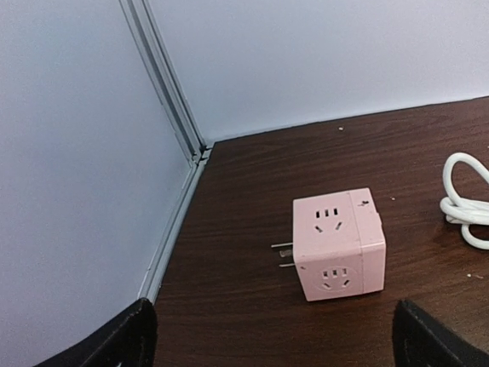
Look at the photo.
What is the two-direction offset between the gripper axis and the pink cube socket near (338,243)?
Right 4.0 cm, then down 2.6 cm.
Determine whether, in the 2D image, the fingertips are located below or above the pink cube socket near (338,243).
Below.
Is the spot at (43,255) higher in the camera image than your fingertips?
Yes.
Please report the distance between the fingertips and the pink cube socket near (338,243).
Approximately 8.9 cm.
